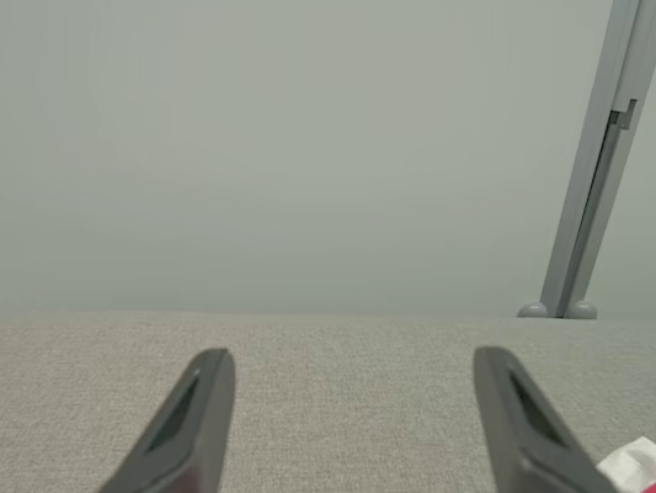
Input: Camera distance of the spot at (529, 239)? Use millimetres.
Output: Roughly 757 millimetres.
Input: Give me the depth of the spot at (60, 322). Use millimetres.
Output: The camera is 455 millimetres from the spot at (60, 322).
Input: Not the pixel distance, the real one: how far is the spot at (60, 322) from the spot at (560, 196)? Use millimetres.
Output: Roughly 575 millimetres in a straight line.
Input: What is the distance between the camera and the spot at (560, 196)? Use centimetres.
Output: It's roughly 73.7 centimetres from the lens.
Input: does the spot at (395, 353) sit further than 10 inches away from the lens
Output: Yes
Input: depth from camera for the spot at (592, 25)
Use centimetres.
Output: 66.6 centimetres from the camera.
